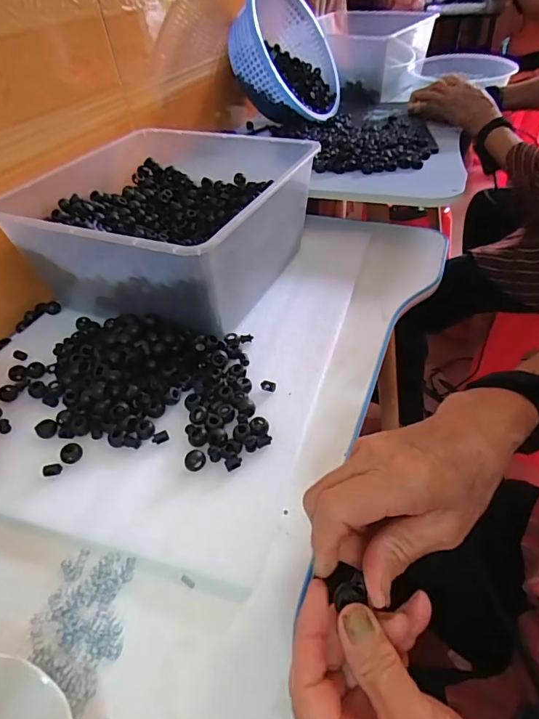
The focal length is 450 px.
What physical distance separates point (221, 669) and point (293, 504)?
119 mm

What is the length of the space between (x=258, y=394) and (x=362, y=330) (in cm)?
15.8

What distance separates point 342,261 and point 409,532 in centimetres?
42.8

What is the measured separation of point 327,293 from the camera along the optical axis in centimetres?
56.4

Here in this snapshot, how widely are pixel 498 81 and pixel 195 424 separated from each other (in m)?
0.95

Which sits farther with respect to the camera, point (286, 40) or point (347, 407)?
point (286, 40)

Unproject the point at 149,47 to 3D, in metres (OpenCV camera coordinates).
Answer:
(-0.200, -0.522, 0.730)

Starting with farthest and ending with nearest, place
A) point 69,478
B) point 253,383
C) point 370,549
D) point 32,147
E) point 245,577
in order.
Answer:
1. point 32,147
2. point 253,383
3. point 69,478
4. point 245,577
5. point 370,549

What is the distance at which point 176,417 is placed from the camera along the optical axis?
436mm

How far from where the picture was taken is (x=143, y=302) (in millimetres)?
489

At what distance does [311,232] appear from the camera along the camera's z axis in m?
0.68

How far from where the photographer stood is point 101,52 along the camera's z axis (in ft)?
2.02

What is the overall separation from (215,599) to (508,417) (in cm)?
23.5

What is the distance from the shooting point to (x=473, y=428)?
268 mm

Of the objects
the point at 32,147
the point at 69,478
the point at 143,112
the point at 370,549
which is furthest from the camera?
the point at 143,112

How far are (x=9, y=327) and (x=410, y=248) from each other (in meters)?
0.55

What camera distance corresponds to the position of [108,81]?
641 millimetres

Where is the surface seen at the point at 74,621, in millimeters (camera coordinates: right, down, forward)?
(-133, 179, 326)

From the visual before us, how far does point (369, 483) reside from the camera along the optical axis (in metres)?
0.24

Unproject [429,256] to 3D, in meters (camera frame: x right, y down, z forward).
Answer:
(0.228, -0.147, 0.621)

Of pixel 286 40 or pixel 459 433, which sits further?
pixel 286 40

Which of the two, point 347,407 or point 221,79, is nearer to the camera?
point 347,407

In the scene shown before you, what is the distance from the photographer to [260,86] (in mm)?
845
